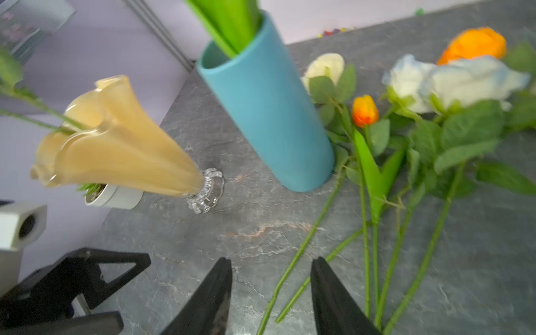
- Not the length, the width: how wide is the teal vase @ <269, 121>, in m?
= 0.073
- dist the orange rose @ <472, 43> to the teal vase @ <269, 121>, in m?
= 0.283
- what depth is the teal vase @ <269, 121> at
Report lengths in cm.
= 17.3
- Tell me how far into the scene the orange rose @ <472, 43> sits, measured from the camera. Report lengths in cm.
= 23.5
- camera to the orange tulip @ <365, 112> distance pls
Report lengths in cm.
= 26.5
